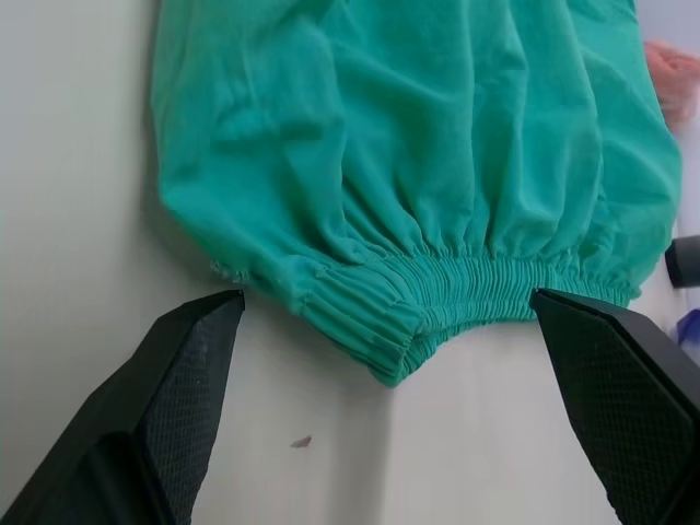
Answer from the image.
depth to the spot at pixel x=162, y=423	6 cm
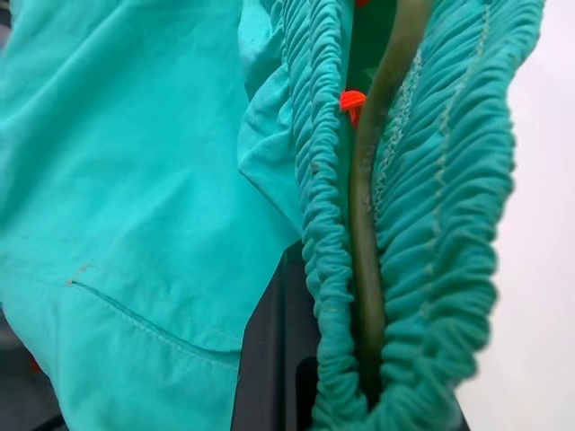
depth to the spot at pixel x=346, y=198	6 cm
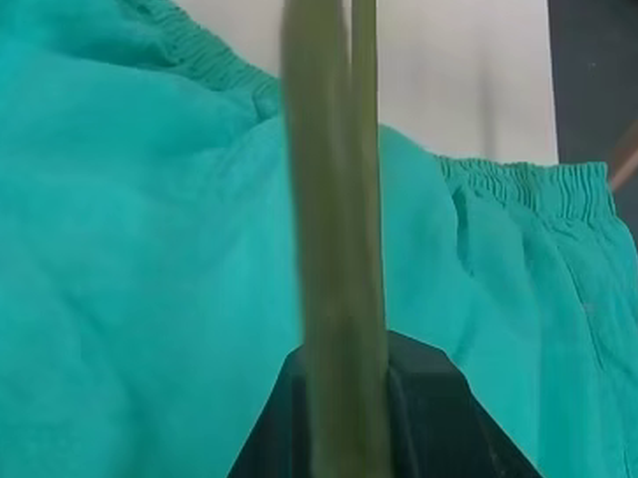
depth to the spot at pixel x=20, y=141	19 cm
